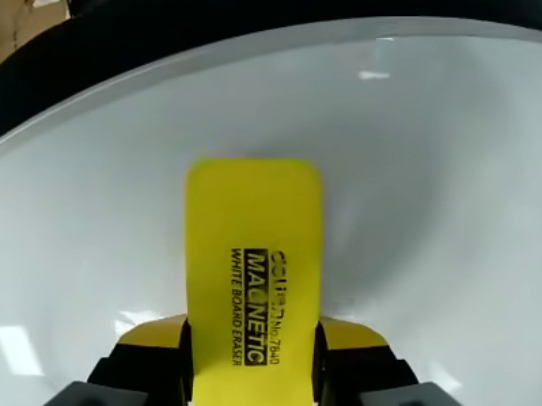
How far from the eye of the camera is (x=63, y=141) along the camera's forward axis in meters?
0.133

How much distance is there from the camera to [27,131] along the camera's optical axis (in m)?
0.132

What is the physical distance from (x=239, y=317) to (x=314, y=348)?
0.028 metres

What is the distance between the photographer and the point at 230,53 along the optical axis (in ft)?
0.454

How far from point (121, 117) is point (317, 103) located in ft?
0.342

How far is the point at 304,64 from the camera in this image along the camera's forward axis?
0.457ft

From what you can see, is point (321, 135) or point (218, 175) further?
point (321, 135)

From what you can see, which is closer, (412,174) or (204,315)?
(204,315)

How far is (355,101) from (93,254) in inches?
6.35

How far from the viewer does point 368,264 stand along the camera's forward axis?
134mm

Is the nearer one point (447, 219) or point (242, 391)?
point (242, 391)

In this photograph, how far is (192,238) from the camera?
90 mm

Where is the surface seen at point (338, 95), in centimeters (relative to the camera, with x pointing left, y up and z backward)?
(-3.6, 5.5, -13.9)

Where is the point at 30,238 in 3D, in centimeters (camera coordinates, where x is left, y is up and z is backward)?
(14.6, -2.3, -12.8)

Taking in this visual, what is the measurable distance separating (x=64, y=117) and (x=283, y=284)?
15.5 cm

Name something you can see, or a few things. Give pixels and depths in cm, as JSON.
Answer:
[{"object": "whiteboard", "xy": [462, 175], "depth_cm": 13.9}, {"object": "eraser", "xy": [257, 273], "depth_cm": 9.0}]

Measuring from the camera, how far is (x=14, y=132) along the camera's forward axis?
0.131m

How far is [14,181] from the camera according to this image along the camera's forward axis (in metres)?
0.130
